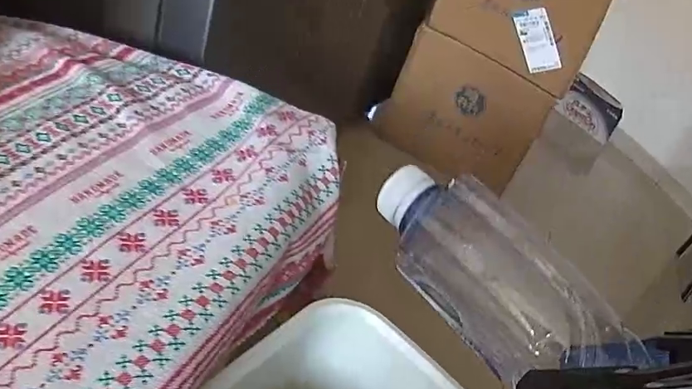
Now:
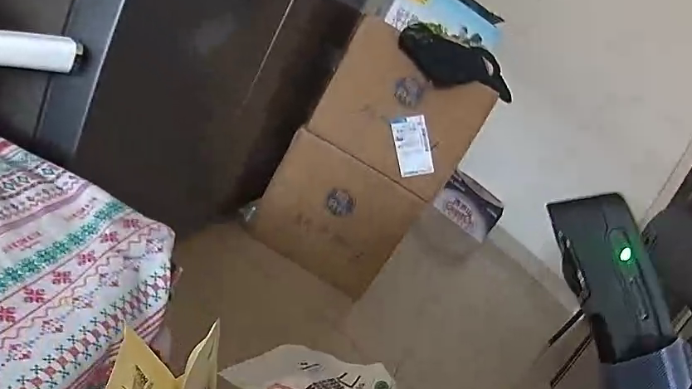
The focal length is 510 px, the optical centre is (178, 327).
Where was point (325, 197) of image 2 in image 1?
[455, 96]
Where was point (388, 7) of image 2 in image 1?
out of view
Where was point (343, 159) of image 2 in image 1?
[469, 56]
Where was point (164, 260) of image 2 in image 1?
[330, 152]
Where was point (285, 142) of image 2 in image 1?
[407, 40]
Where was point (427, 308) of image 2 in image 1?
[561, 212]
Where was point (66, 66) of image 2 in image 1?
out of view
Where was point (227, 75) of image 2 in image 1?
out of view
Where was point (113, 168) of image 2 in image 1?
[243, 71]
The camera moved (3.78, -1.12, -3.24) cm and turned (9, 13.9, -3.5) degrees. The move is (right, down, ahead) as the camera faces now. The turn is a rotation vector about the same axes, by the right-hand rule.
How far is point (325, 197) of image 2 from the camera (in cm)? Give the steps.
Same point in image 1: (455, 96)
Lens distortion: too large to triangulate
Depth ≈ 110.8 cm
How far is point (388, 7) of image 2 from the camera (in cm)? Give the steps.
Same point in image 1: out of view, so can't triangulate
Depth ≈ 89.6 cm
